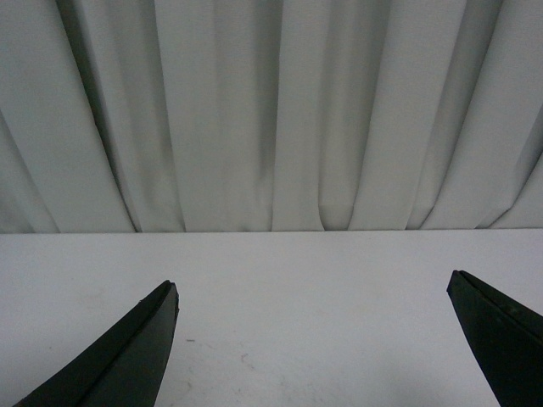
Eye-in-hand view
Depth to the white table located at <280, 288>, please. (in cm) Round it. approx. 47 centimetres
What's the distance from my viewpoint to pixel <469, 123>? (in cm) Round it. approx. 45 centimetres
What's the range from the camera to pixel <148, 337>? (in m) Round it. approx. 0.08 metres
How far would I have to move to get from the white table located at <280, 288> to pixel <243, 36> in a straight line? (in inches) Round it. approx. 13 inches
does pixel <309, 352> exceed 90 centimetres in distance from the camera no
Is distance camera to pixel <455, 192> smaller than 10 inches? no
